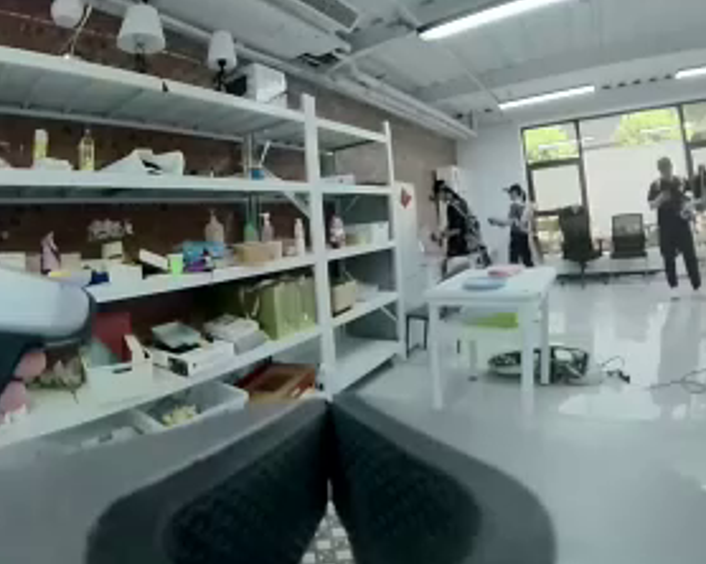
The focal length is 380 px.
How far back from the lens is pixel (x=318, y=57)?
(A) 2.99 m (B) 1.39 m (C) 6.45 m
Answer: (A)
How far back from the lens is the white table near (x=504, y=298)?
(A) 0.63 m (B) 1.88 m (C) 1.31 m (D) 0.91 m
Answer: (B)
How far back from the lens is pixel (x=135, y=128)?
(A) 1.87 m (B) 3.50 m
Answer: (A)
How far back from the lens is pixel (x=125, y=176)?
(A) 2.04 m (B) 1.30 m
Answer: (B)
How far back from the lens is pixel (x=349, y=128)?
(A) 20.88 m (B) 10.39 m (C) 2.57 m (D) 5.17 m
Answer: (C)
